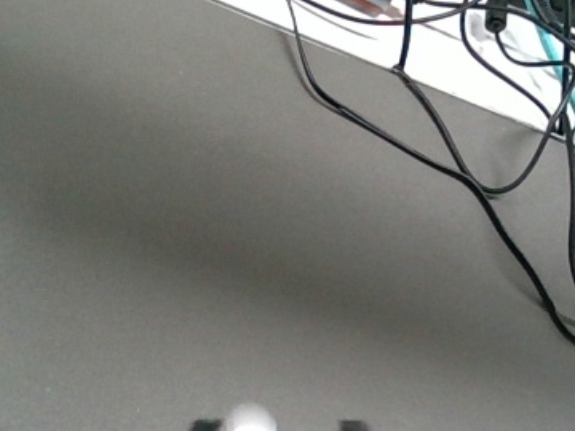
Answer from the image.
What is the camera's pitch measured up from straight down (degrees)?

33

